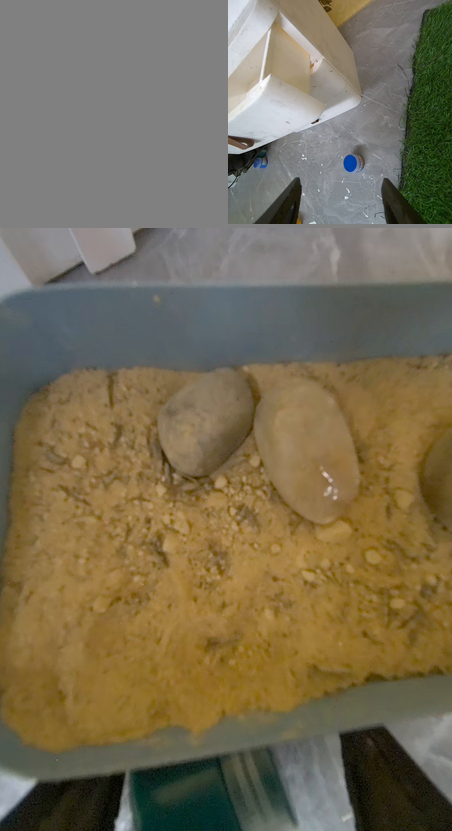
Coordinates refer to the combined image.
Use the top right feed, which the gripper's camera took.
How far away from the viewer does the blue can near (260, 162) sit? Reply in plain English. Answer: From where the picture was taken, the blue can near (260, 162) is about 43.7 cm away.
does the tool need to go right to center on the blue can near (260, 162) Answer: nope
